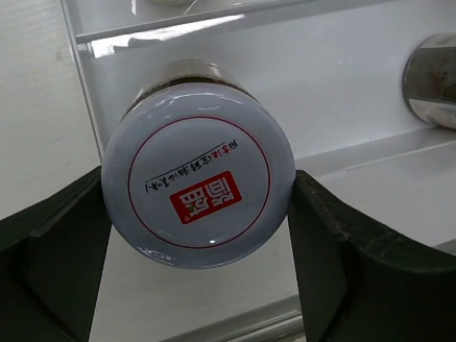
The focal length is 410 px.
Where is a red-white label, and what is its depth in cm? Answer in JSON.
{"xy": [213, 195], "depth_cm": 12.5}
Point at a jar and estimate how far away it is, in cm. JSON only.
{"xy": [198, 164], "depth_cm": 12.1}
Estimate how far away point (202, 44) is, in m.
0.251
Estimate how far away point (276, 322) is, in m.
0.293
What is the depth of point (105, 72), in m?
0.244
